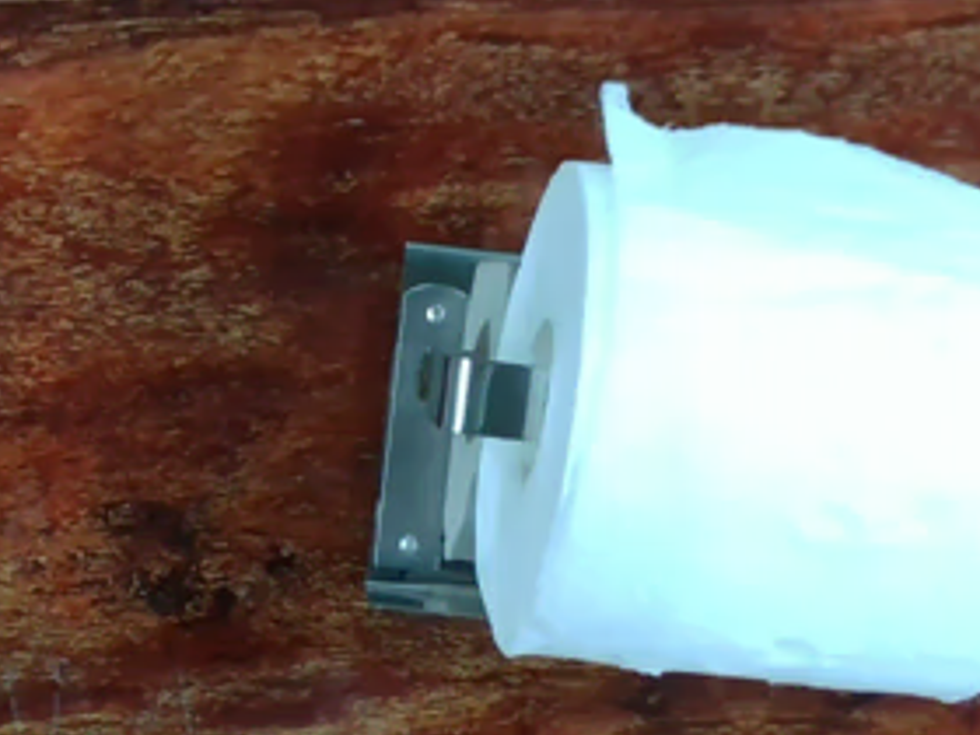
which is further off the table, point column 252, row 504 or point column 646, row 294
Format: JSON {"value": "point column 646, row 294"}
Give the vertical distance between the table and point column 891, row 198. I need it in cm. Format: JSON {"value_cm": 9.0}
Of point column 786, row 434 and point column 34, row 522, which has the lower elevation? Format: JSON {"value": "point column 34, row 522"}
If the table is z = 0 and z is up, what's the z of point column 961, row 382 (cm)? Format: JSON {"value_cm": 12.0}
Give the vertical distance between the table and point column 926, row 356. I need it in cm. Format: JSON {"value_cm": 11.9}
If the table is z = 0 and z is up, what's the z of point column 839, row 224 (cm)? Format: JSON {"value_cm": 10.2}
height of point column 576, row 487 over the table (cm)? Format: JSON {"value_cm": 11.8}
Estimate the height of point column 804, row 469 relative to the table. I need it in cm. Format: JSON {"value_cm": 12.0}
